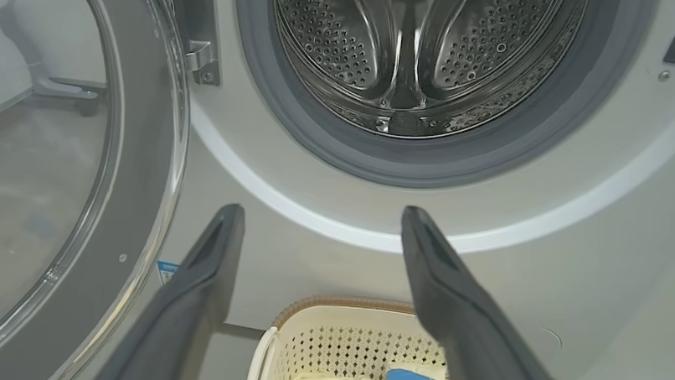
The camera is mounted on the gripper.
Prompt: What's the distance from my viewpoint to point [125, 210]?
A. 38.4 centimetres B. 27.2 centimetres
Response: B

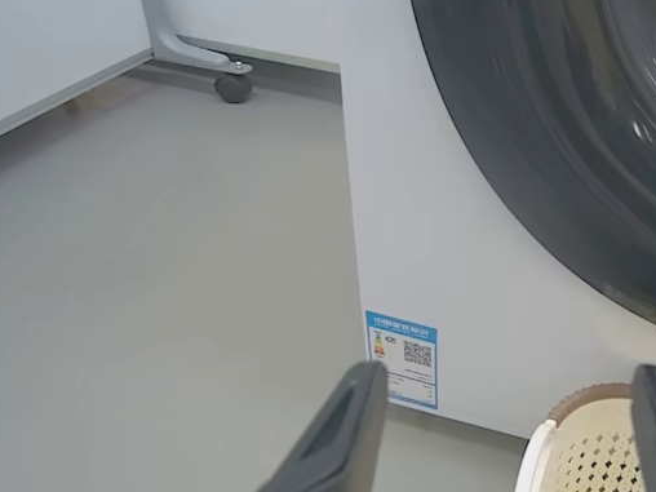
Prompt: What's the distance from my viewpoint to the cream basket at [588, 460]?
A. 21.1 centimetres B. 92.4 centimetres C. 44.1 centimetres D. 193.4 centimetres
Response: C

